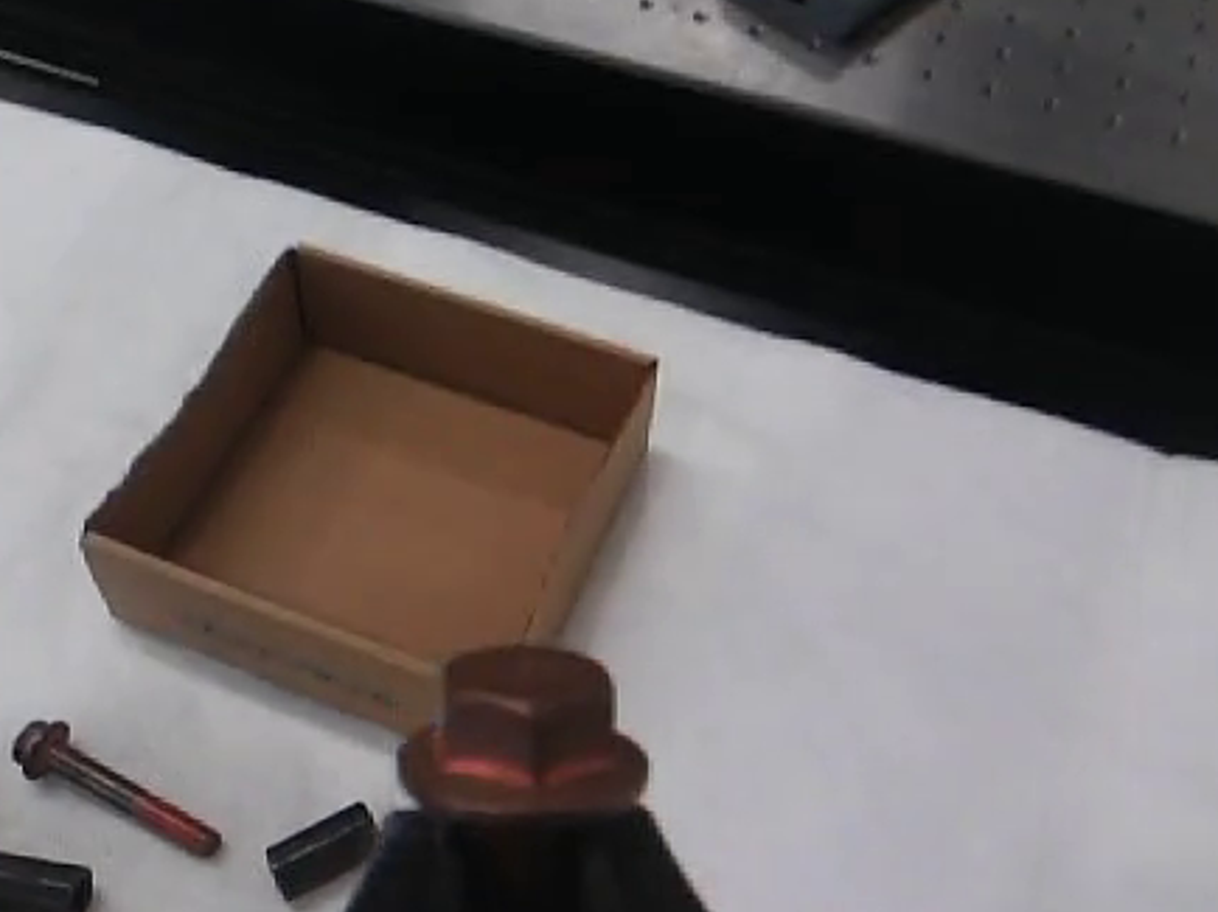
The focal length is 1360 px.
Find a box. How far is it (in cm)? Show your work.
Position in the image: (385, 486)
Endpoints: (180, 404), (590, 574)
Span in pixels = √((590 − 180)² + (574 − 404)²) = 444 px
True span ≈ 16.1 cm
Depth = focal length × true span / span in pixels = 1360 × 16.1 / 444 = 49.3 cm
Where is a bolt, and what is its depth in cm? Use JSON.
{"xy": [526, 736], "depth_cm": 10.1}
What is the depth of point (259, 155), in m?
0.64
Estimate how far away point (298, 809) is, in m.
0.46
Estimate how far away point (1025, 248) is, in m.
0.57
